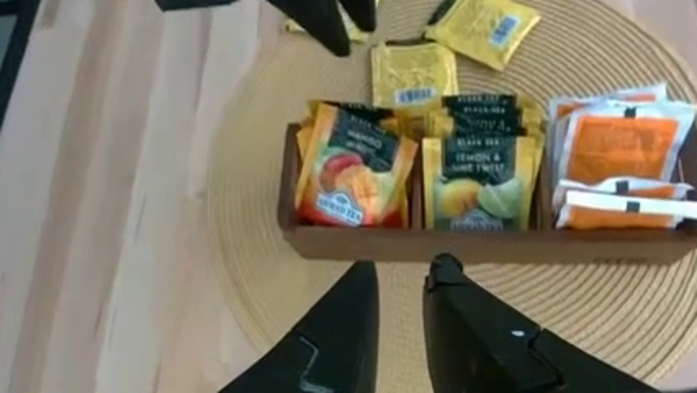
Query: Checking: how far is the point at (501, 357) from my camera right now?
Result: approx. 6.6 centimetres
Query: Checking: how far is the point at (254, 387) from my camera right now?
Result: approx. 6.0 centimetres
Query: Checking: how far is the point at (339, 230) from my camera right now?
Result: approx. 33.1 centimetres
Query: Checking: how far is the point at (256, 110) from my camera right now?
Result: approx. 43.4 centimetres
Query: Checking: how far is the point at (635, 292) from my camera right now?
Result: approx. 32.7 centimetres
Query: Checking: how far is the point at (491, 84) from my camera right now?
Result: approx. 40.5 centimetres
